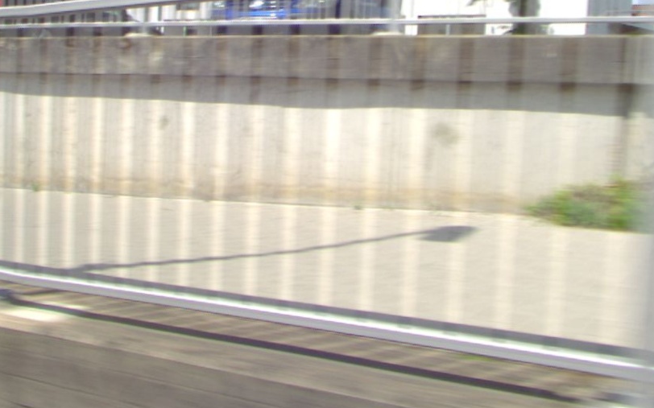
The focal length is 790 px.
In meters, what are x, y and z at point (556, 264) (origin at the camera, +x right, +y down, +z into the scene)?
(1.22, 0.31, 4.47)

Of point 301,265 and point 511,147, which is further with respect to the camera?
point 511,147

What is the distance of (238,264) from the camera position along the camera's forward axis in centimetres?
427

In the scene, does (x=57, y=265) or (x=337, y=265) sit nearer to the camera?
(x=57, y=265)

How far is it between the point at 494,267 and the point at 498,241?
0.76 meters

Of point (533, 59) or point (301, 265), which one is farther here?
point (533, 59)

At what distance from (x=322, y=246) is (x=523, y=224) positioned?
190cm

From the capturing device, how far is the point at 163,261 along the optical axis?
4233 mm

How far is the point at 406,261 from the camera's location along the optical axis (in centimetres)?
454

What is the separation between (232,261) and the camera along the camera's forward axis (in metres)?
4.30

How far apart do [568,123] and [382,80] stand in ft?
4.65

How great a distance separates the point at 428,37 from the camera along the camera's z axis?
92.1 feet

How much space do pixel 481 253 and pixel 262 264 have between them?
1.31 m

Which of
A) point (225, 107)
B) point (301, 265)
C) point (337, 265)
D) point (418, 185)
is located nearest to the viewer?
point (301, 265)

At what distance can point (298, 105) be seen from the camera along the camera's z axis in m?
6.69

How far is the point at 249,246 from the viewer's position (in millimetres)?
4856

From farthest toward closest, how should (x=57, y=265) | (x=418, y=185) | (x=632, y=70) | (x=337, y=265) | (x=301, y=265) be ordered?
(x=418, y=185) → (x=632, y=70) → (x=337, y=265) → (x=301, y=265) → (x=57, y=265)

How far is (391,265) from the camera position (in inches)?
172

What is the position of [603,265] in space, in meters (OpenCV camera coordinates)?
(1.47, 0.31, 4.49)

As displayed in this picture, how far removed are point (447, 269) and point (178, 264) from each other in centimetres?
143

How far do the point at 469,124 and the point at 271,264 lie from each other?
2.57 metres

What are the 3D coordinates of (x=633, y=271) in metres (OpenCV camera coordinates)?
(1.57, 0.33, 4.34)

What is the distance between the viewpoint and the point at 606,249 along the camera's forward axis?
4963 mm
